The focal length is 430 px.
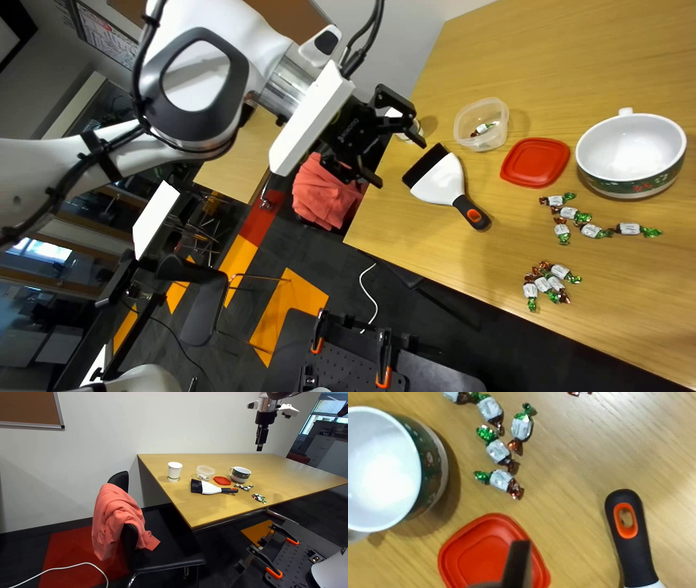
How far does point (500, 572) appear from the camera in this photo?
1.611 feet

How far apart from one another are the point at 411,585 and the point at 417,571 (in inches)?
0.80

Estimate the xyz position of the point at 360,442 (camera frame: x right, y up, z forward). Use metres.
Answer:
(-0.172, 0.050, 0.481)

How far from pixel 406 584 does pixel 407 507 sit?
0.464ft

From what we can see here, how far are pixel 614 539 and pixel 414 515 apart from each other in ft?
0.69

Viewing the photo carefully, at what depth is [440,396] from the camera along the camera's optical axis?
49.6 cm

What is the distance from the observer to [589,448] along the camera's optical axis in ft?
1.49

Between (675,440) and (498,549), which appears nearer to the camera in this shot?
(675,440)

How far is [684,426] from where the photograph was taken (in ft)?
1.39

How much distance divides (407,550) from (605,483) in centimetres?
25.1

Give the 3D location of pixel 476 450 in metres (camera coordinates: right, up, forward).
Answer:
(-0.050, 0.044, 0.489)

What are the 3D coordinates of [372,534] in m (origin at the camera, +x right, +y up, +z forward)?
(-0.180, -0.055, 0.539)

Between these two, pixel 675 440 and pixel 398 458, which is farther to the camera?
pixel 398 458

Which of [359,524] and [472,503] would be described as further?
[472,503]

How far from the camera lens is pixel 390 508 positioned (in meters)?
0.49

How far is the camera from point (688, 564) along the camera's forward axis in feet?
1.43

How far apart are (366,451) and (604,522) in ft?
0.90

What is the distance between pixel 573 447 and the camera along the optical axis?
457 mm

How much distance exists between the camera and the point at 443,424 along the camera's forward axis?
0.50m

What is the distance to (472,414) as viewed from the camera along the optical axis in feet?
1.60

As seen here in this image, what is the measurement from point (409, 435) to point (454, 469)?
9.4 centimetres
